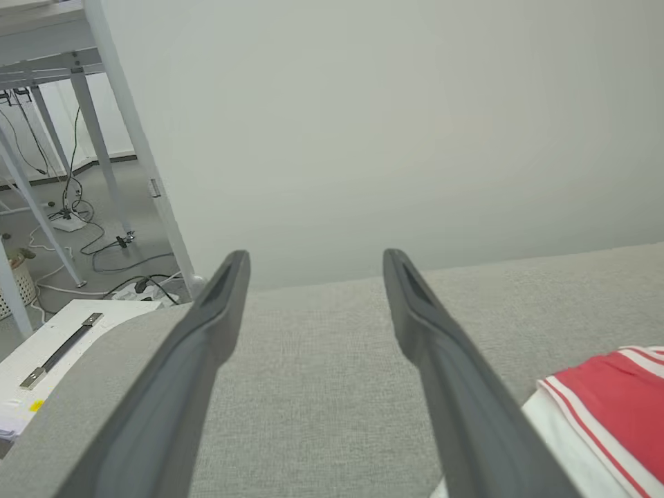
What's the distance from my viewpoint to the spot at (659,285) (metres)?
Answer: 0.361 m
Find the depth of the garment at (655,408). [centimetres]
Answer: 23.1 cm
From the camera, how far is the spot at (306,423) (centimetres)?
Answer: 25.9 cm
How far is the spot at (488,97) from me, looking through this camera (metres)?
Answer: 0.513 m
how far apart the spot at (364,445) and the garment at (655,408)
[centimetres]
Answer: 19.2 cm
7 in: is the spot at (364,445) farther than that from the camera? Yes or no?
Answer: yes
